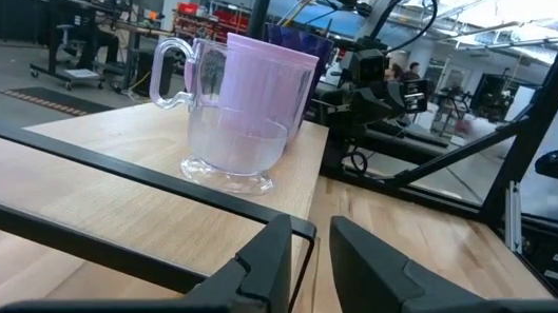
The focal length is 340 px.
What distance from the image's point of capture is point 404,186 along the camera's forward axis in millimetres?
748

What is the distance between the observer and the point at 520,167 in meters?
0.689

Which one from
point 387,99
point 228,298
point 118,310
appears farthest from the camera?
point 387,99

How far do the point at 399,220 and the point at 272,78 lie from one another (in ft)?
1.380

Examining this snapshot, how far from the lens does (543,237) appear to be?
72.2 cm

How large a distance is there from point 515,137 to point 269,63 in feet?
2.053

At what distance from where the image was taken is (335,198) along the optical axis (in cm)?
63.0

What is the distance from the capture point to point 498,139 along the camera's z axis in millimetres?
695

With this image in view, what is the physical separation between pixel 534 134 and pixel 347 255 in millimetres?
760

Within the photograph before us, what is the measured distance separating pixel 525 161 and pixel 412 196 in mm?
231

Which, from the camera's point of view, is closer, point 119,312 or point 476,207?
point 119,312

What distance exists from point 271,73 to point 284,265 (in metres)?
0.242

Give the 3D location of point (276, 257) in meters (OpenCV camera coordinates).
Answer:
(0.000, 0.022, 0.073)

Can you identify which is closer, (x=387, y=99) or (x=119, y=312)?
(x=119, y=312)

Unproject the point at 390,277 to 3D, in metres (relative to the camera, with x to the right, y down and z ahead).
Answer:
(0.021, 0.023, 0.064)

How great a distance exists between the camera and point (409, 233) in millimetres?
568

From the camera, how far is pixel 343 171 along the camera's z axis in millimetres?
757

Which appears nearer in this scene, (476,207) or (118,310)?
(118,310)

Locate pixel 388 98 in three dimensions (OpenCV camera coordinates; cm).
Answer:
(18.6, -9.8, 58.1)

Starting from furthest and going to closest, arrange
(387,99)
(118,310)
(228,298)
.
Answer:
1. (387,99)
2. (228,298)
3. (118,310)

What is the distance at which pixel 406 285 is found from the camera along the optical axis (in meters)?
0.061

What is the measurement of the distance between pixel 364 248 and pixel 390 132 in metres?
1.121

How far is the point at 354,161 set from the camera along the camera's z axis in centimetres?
78.0
